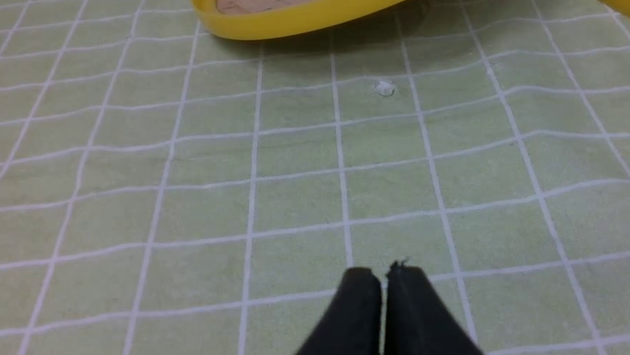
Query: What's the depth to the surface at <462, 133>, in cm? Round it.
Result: Around 36 centimeters.
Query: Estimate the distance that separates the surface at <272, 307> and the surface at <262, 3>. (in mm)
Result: Somewhere around 253 millimeters.
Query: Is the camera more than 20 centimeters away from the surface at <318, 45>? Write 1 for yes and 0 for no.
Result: 1
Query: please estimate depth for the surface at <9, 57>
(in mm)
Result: Roughly 491 millimeters from the viewpoint.
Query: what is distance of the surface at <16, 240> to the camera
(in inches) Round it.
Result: 14 inches.
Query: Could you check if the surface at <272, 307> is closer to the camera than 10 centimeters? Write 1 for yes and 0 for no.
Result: 0
